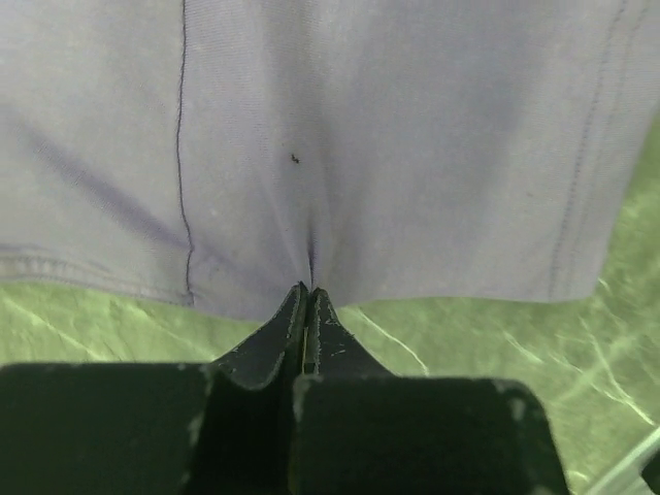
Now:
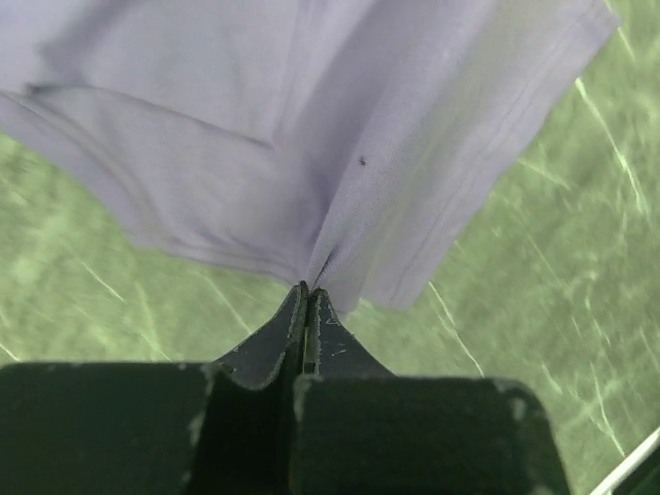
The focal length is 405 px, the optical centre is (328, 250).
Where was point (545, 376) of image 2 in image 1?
[511, 346]
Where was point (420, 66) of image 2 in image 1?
out of view
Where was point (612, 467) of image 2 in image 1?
[636, 439]
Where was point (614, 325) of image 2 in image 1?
[611, 261]
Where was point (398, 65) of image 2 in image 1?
out of view
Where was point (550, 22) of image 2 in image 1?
out of view
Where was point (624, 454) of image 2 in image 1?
[653, 422]
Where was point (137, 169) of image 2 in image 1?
out of view
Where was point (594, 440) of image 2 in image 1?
[604, 412]
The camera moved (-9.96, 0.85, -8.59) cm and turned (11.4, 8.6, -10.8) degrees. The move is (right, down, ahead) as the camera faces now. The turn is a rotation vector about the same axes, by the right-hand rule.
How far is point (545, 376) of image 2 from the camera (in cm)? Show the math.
Match in image 1: (511, 346)
Lens distortion: small
With the camera's turn undone = (511, 346) rotated by (-11.4, -8.6, 10.8) degrees = (424, 457)
Parallax in x = 424 - 545 = -121 px
Pixels from centre = 424 - 328 = 96 px
Depth = (focal length · move right - pixels from centre · move ahead) / parallax = (405 · (-9.96) - 96 · (-8.59)) / (-121) = (-4033.8 - (-824.64)) / (-121) = -3209.16 / (-121) = 26.5 cm
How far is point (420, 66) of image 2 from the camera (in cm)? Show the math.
Match in image 1: out of view, so can't triangulate
Depth ≈ 18.6 cm
